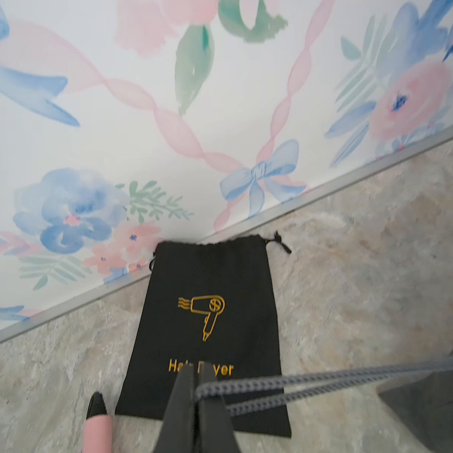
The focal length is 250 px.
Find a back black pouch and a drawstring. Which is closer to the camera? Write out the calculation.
Back black pouch: at (209, 308), depth ≈ 38.1 cm
Drawstring: at (277, 236), depth ≈ 42.0 cm
Depths: 38.1 < 42.0
Closer to the camera: back black pouch
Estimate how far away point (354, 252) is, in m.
0.378
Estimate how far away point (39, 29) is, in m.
0.240
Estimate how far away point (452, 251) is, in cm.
34.2
